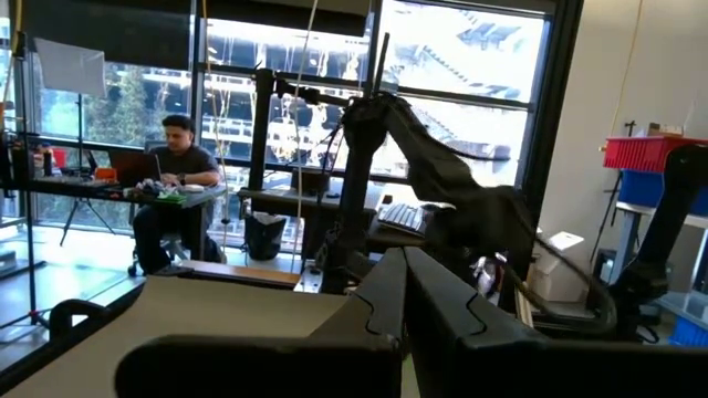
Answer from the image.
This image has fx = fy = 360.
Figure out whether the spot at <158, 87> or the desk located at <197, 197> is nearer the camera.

the desk located at <197, 197>

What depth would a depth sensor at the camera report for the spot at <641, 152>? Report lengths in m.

2.07 m

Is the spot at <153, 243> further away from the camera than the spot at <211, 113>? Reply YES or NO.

NO

